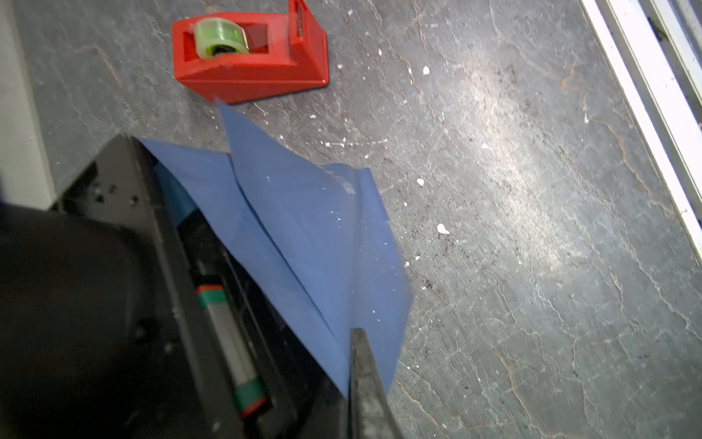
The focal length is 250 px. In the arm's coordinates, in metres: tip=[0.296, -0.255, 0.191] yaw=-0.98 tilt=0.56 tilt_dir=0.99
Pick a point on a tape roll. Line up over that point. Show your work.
Tape roll: pixel (220, 35)
Where the gripper would land: (389, 266)
Offset right in the image ≈ -0.149 m
Offset up in the image ≈ 0.211 m
Image right, in the arm's axes = (cos(yaw), sin(yaw)) = (cos(-0.98), sin(-0.98)) = (0.557, -0.830)
Image up, in the arm's axes = (-sin(yaw), cos(yaw)) = (0.830, 0.557)
Move = offset right × image right + offset up × image up = -0.149 × (0.557, -0.830) + 0.211 × (0.830, 0.557) = (0.092, 0.241) m
Target = tip + move = (0.296, -0.255) + (0.092, 0.241) = (0.388, -0.014) m
Length of the move = √(0.092² + 0.241²) = 0.258 m
Already lined up (within 0.02 m)? 0.258 ≥ 0.02, so no
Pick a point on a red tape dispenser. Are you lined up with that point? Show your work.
Red tape dispenser: pixel (242, 57)
Where the gripper would land: (389, 266)
Offset right in the image ≈ -0.136 m
Offset up in the image ≈ 0.199 m
Image right, in the arm's axes = (cos(yaw), sin(yaw)) = (cos(-0.98), sin(-0.98)) = (0.557, -0.830)
Image up, in the arm's axes = (-sin(yaw), cos(yaw)) = (0.830, 0.557)
Move = offset right × image right + offset up × image up = -0.136 × (0.557, -0.830) + 0.199 × (0.830, 0.557) = (0.089, 0.224) m
Target = tip + move = (0.296, -0.255) + (0.089, 0.224) = (0.385, -0.031) m
Length of the move = √(0.089² + 0.224²) = 0.241 m
Lined up (within 0.02 m)? 0.241 ≥ 0.02, so no
